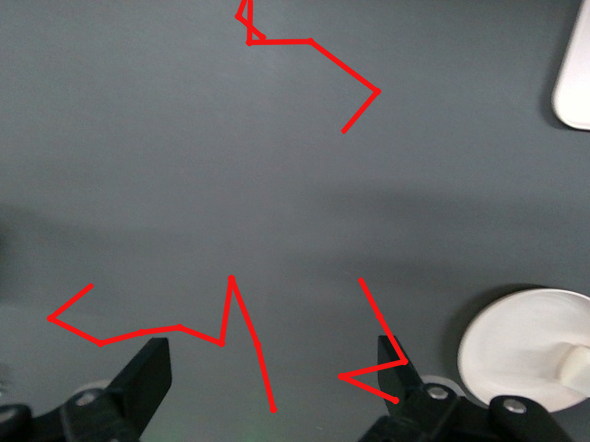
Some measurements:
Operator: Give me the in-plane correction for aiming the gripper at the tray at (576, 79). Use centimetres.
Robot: 30.9 right, 19.9 up
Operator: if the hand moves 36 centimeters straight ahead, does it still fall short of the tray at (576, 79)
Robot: no
